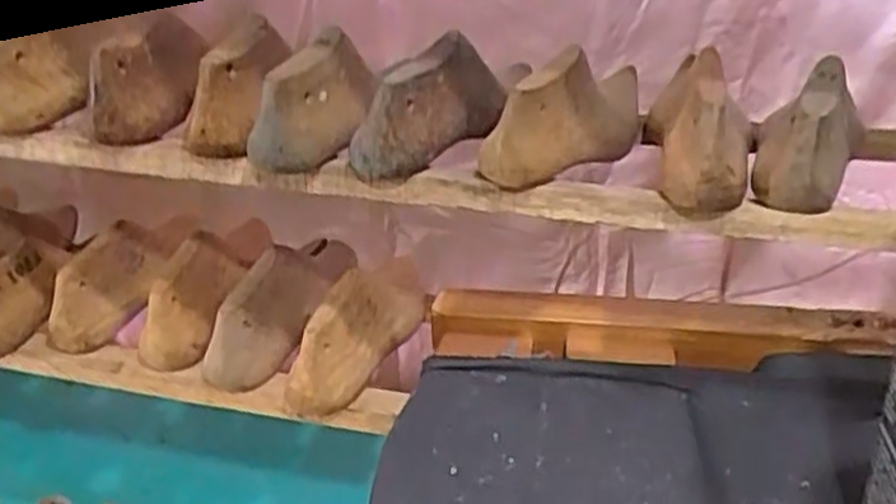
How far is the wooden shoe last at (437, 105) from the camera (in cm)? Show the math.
Edge pixels: (349, 164), (489, 68)
Real size ≈ 12.5 cm
Apparent size = √((489 - 349)² + (164 - 68)²) = 170 px
Focal length ≈ 860 px
Distance = focal length · real size / apparent size = 860 · 12.5 / 170 = 63.2 cm
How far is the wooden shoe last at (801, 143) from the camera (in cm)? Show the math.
Edge pixels: (840, 57), (770, 208)
Real size ≈ 10.5 cm
Apparent size = √((840 - 770)² + (208 - 57)²) = 166 px
Distance = focal length · real size / apparent size = 860 · 10.5 / 166 = 54.4 cm
